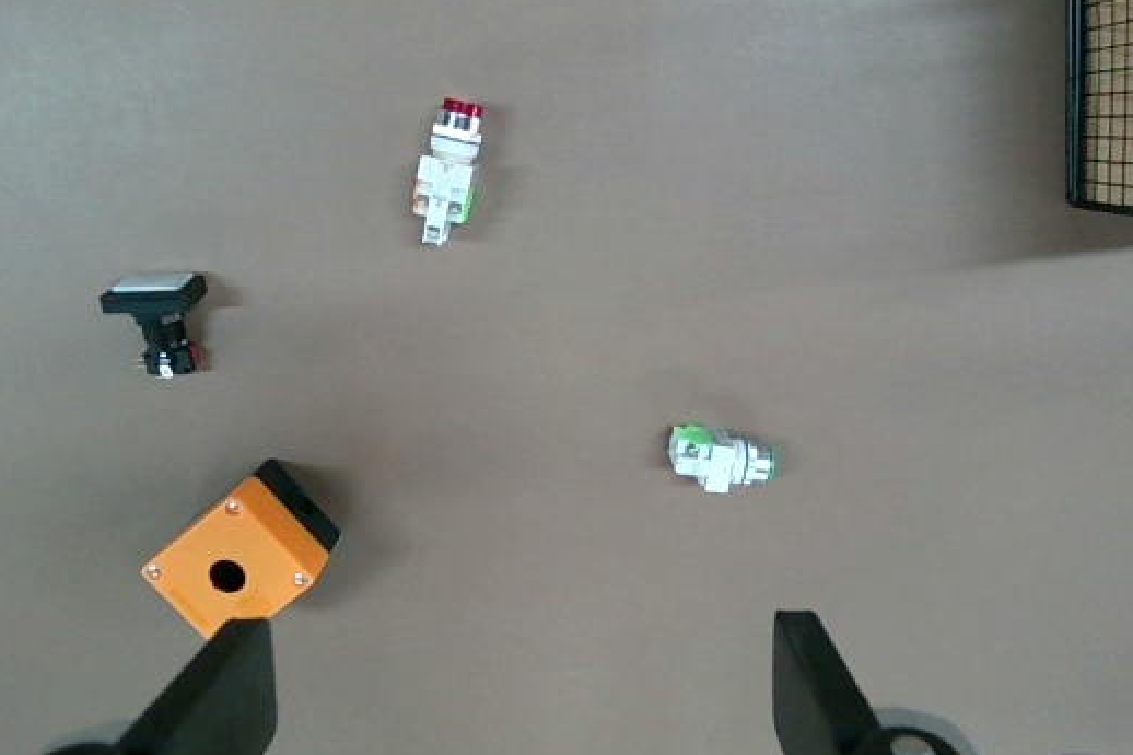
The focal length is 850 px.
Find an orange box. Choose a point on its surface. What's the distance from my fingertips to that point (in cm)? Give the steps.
Where the fingertips would meet: pixel (528, 634), depth ≈ 16.4 cm
Orange box: pixel (257, 550), depth ≈ 49.0 cm
Ahead = object depth − fingertip depth = 49.0 − 16.4 = 32.6 cm
Right of the fingertips ≈ -17.8 cm
Down from the fingertips ≈ 7.5 cm
Total distance = √(ahead² + right² + down²) = √(32.6² + (-17.8)² + 7.5²) = 37.9 cm
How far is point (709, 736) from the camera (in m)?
0.595
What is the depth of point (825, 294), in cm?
52.9
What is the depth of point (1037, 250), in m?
0.525
